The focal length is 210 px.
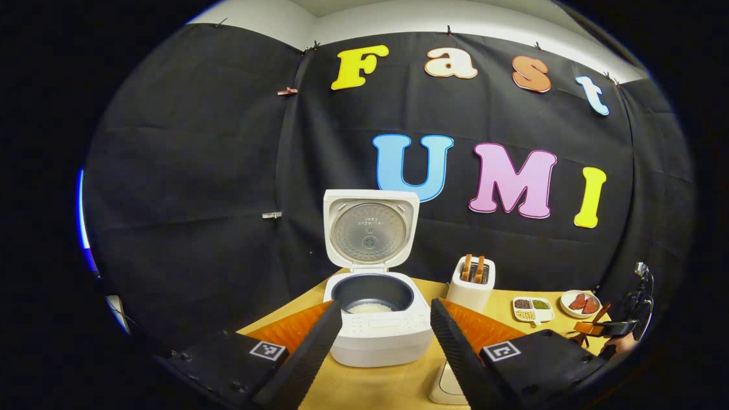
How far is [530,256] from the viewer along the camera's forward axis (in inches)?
24.99

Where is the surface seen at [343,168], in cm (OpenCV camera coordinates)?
(-9.6, -18.7, 91.2)

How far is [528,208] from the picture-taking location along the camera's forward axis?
62.6 cm

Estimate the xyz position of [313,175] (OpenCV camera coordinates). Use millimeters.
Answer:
(-246, -162, 967)

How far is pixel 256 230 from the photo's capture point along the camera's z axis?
0.919 meters

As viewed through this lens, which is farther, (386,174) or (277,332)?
(386,174)

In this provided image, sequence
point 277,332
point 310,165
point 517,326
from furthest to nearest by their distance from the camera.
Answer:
point 310,165, point 517,326, point 277,332

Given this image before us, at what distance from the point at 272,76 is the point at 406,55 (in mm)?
681

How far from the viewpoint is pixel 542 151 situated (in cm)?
56.1

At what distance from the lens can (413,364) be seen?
12.77 inches

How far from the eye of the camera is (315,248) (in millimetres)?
1046

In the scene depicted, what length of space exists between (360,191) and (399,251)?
239mm

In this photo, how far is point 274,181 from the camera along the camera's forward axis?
0.980 metres

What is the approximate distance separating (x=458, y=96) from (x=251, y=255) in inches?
49.15

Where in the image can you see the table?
(369,392)

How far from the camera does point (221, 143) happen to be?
696mm

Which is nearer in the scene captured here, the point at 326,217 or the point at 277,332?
the point at 277,332

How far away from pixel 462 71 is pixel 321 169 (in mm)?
824
